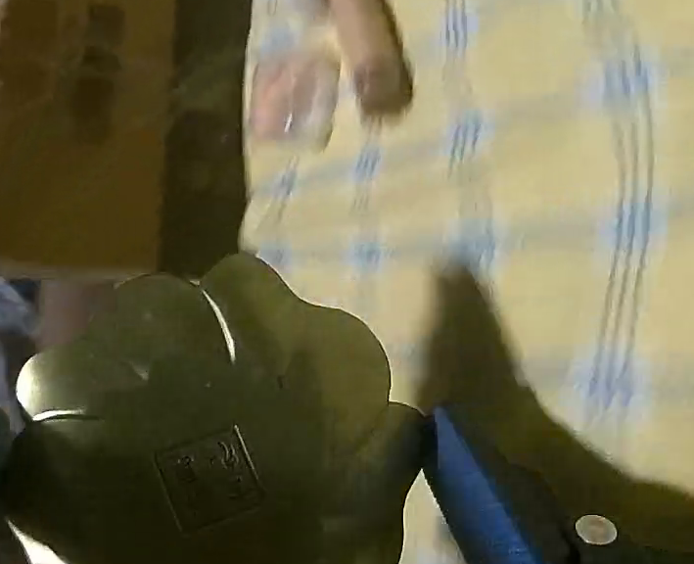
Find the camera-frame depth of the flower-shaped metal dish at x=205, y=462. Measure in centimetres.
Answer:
9.8 cm
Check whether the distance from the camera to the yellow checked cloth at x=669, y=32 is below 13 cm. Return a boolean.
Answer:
true
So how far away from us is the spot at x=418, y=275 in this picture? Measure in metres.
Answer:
0.163 m
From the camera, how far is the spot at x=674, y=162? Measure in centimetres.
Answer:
9.8 cm
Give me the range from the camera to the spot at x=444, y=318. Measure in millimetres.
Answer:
153 mm
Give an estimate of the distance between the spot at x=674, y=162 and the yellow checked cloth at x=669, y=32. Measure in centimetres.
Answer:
2.4 cm
